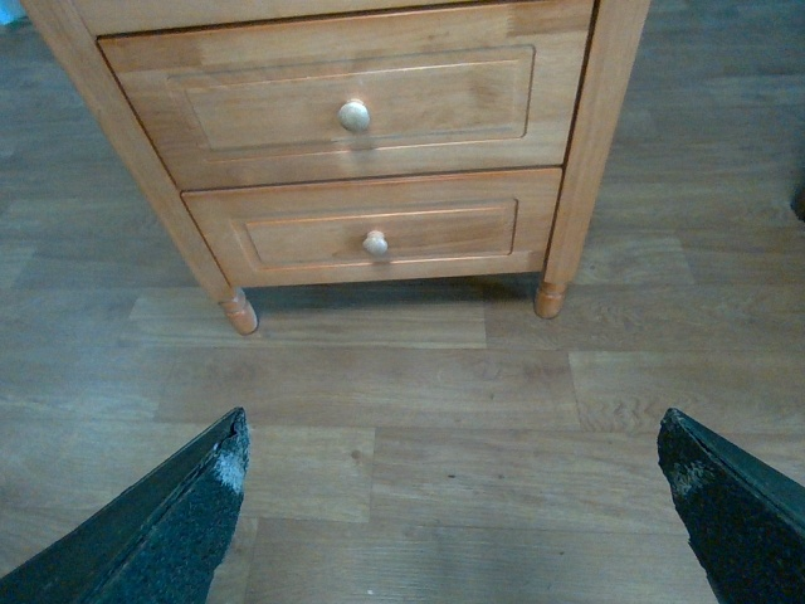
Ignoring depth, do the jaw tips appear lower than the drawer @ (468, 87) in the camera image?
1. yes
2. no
1. yes
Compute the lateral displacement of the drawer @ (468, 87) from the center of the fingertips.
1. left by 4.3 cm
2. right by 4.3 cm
2. right by 4.3 cm
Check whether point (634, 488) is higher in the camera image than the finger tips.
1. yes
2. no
2. no
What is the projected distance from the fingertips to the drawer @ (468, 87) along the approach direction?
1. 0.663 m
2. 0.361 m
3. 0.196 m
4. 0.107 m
2. 0.361 m
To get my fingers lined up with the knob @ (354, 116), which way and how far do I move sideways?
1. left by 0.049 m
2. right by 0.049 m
1. left by 0.049 m
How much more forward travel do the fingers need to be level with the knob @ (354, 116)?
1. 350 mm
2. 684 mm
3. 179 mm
1. 350 mm
